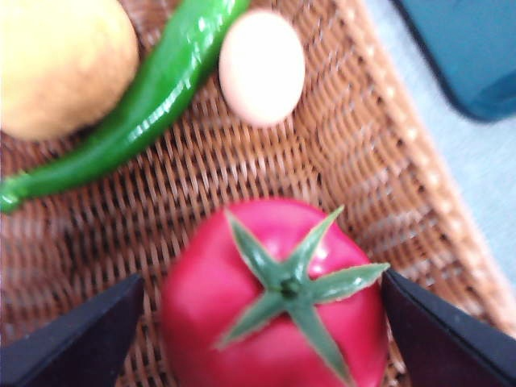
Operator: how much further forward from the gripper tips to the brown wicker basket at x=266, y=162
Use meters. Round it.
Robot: 0.09 meters
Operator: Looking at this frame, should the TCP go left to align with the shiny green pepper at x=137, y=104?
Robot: yes
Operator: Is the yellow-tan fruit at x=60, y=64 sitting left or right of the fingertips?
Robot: left
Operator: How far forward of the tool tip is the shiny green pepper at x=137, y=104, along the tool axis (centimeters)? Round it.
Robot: 8 centimeters
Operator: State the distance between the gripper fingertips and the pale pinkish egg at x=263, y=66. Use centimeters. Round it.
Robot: 11 centimeters
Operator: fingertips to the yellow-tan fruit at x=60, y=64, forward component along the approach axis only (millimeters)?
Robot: 46 millimeters
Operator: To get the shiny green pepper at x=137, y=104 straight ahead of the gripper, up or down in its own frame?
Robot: up
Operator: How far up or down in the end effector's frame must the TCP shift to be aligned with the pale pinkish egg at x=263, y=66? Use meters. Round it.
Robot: up: 0.07 meters
